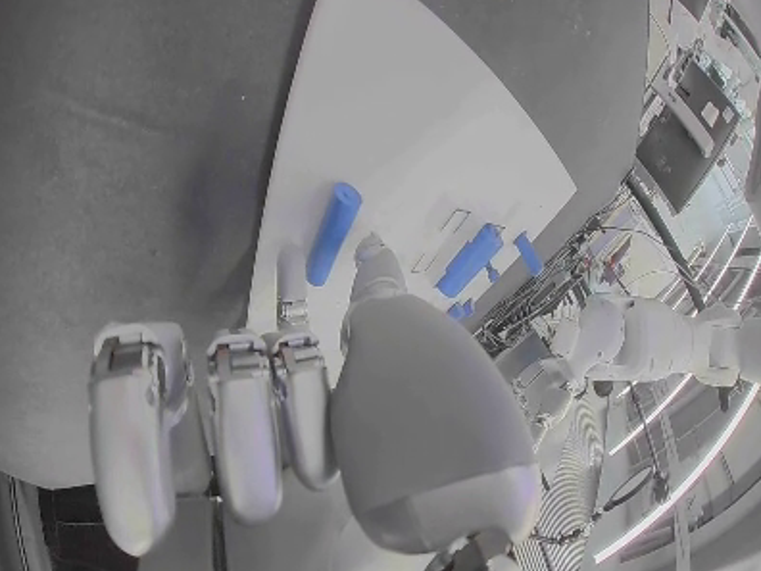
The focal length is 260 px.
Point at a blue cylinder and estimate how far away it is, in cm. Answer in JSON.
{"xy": [344, 204], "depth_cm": 11.4}
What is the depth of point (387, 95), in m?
0.096
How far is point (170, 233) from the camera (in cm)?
10.1
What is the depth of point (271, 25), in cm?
6.4
